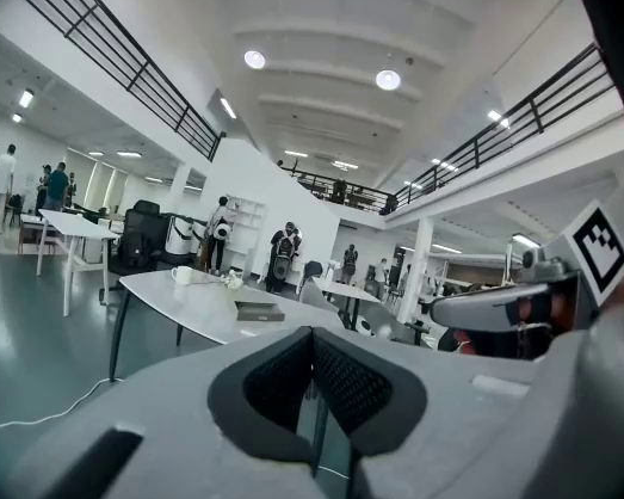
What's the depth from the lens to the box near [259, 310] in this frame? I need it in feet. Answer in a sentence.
The picture puts the box near [259, 310] at a depth of 2.7 feet.
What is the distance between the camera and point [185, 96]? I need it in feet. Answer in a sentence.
From where the picture was taken, point [185, 96] is about 9.2 feet away.
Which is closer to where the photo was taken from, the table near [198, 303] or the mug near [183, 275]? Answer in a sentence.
Measured from the camera, the closer of the table near [198, 303] and the mug near [183, 275] is the table.
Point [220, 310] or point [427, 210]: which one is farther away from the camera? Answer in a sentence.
Between point [220, 310] and point [427, 210], the one lying at greater depth is point [427, 210].
